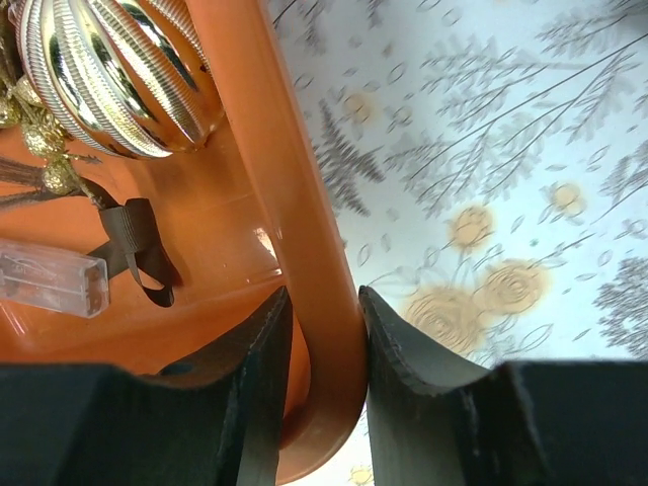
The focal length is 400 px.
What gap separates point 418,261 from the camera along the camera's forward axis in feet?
0.682

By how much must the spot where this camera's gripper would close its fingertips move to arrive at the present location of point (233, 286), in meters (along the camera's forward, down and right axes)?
(0.063, 0.001, -0.049)

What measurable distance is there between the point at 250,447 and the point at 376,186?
0.489 feet

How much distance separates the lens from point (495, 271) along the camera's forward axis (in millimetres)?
202

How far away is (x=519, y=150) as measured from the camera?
184 mm

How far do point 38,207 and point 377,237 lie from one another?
178 millimetres

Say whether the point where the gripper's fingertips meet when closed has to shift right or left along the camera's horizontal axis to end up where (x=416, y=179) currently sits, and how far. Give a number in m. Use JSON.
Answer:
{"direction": "right", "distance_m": 0.046}

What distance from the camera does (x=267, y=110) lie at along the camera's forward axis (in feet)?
0.323

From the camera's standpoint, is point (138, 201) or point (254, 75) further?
point (138, 201)

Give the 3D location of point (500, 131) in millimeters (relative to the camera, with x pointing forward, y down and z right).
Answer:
(183, -54, 80)

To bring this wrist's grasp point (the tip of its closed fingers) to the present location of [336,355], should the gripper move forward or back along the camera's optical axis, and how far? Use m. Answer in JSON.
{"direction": "back", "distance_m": 0.037}

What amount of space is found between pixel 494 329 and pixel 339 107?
0.141 meters

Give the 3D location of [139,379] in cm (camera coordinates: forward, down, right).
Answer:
(3.9, 1.3, -1.9)

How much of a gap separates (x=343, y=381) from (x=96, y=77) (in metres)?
0.127

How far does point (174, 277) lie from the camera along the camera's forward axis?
214 mm

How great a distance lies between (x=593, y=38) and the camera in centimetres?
16.7

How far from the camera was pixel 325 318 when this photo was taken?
0.360ft

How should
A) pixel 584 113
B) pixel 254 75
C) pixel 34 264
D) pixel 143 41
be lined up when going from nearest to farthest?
1. pixel 254 75
2. pixel 143 41
3. pixel 584 113
4. pixel 34 264

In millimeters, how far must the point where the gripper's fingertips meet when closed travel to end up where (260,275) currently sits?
70

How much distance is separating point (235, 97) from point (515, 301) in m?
0.173

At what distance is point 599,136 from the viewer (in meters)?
0.176

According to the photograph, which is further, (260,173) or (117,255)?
(117,255)

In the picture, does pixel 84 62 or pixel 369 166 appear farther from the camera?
pixel 369 166

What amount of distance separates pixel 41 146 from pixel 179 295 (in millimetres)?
94

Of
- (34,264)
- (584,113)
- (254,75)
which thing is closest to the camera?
(254,75)

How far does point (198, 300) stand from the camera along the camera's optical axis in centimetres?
21.5

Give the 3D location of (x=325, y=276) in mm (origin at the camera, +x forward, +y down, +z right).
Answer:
(108, 8, -1)
